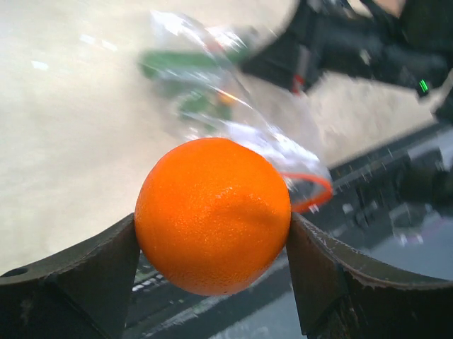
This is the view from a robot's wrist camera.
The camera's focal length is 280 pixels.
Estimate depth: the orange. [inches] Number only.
4.4
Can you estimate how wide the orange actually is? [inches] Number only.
2.7
